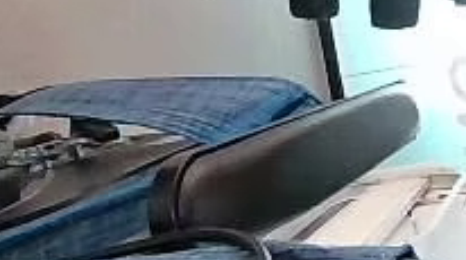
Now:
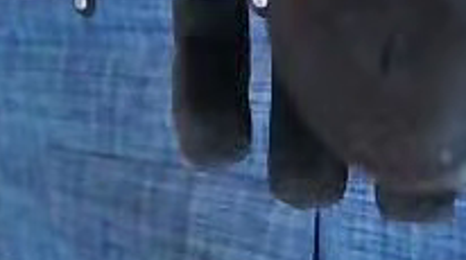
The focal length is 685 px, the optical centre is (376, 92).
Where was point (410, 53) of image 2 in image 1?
moved
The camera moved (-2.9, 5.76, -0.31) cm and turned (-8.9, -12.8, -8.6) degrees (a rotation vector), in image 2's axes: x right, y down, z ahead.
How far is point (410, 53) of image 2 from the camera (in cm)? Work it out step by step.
Same point in image 1: it moved, so can't triangulate
Depth ≈ 7.7 cm
